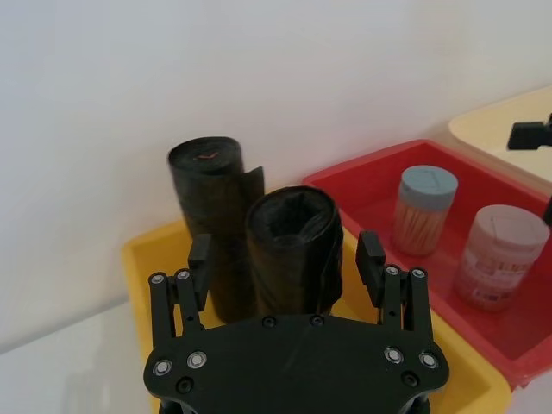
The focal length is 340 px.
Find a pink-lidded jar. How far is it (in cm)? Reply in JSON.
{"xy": [509, 236], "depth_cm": 25.5}
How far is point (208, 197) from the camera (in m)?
0.202
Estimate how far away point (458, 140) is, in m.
0.399
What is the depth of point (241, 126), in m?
0.298
